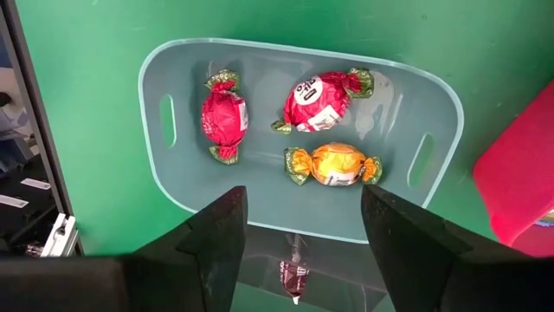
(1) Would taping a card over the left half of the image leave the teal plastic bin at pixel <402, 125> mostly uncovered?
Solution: Yes
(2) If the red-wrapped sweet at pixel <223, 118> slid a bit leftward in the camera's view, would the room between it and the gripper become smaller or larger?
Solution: Larger
